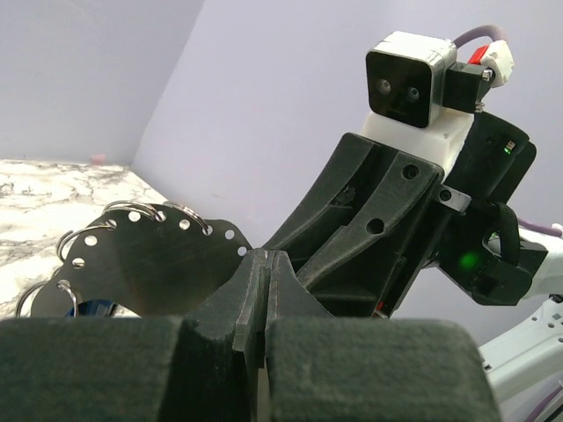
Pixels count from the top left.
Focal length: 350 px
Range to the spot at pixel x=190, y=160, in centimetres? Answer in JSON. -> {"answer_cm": 85}
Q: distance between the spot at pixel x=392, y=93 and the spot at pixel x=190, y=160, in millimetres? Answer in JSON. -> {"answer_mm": 727}
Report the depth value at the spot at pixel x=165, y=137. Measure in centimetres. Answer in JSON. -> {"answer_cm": 87}
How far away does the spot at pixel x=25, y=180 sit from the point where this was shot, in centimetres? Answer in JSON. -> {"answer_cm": 60}
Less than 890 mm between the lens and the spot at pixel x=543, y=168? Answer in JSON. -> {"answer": true}
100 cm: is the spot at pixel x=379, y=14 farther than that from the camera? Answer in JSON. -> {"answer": false}
